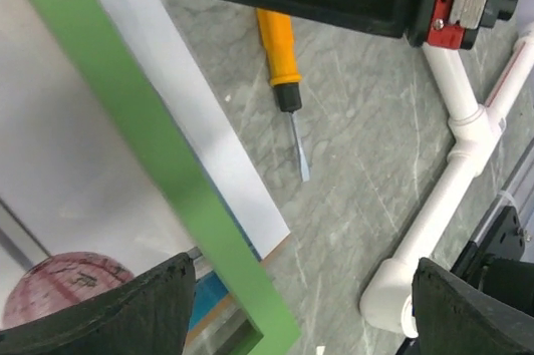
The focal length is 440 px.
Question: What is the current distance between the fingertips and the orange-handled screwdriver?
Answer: 6.3 inches

